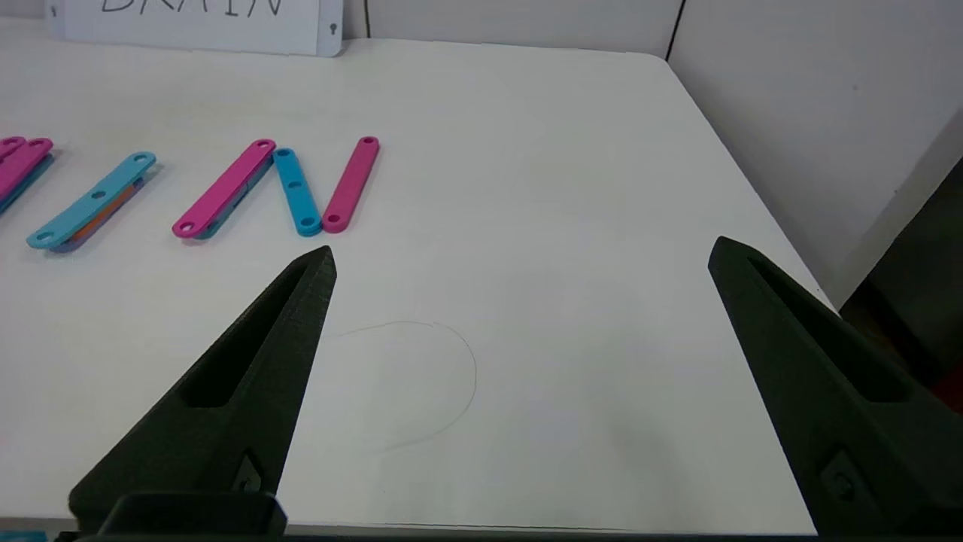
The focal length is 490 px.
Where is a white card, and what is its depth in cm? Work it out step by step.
Position in the image: (195, 23)
Endpoints: (50, 28), (341, 28)
Apparent span = 341 - 50 = 291 px
Actual span ~ 34.5 cm
Distance = focal length * actual span / apparent span = 490 * 34.5 / 291 = 58.1 cm
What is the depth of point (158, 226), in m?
0.345
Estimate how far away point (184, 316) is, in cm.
28.6
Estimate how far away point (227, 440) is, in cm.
7.5
